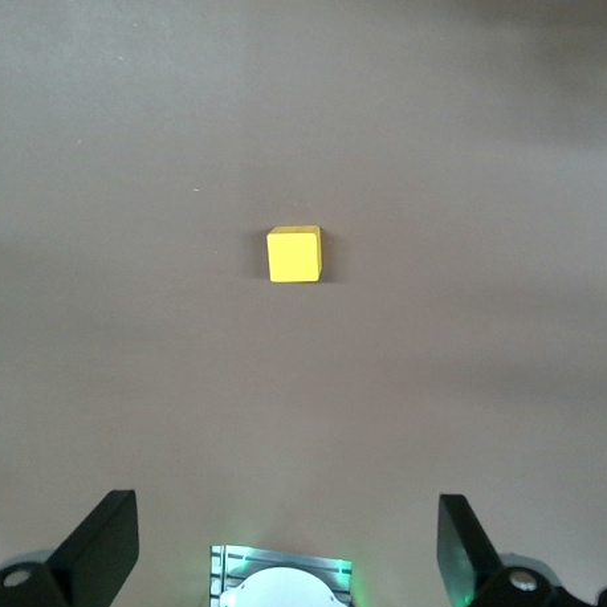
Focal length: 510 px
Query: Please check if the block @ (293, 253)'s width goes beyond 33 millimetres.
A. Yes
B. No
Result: A. Yes
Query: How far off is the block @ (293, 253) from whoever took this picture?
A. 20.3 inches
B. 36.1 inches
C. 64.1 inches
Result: A. 20.3 inches
